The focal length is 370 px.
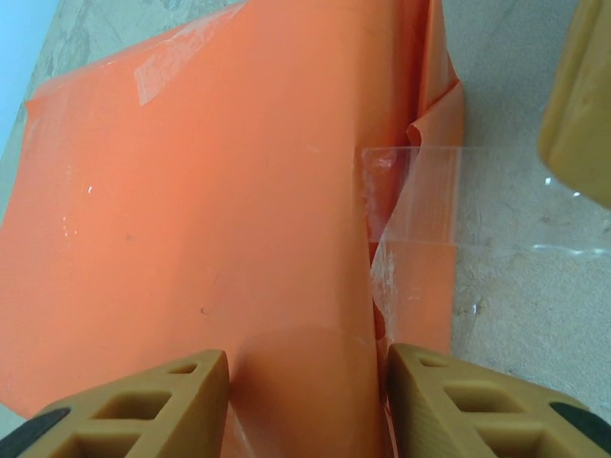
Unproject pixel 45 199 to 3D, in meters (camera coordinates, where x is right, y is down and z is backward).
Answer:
(-0.118, -0.013, -0.166)

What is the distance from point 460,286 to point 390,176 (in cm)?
6.9

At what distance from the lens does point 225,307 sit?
9.7 centimetres

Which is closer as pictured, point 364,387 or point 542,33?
point 364,387

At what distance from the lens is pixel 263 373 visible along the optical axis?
8.7 cm

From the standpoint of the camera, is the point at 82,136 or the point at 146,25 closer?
the point at 82,136

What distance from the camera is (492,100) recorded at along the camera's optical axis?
140mm

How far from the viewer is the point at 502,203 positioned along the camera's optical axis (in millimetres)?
133

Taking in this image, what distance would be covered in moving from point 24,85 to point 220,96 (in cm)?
47.1

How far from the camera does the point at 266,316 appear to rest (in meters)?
0.089

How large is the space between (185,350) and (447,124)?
0.105 m

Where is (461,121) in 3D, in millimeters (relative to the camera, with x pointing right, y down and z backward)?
(59, -40, -140)

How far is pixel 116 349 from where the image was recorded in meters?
0.119

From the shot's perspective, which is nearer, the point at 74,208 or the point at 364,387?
the point at 364,387

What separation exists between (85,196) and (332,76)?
113 mm

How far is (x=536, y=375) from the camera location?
118 millimetres

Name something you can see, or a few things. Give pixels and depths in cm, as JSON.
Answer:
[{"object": "paper", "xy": [191, 210], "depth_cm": 11.0}]

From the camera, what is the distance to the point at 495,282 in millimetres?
129
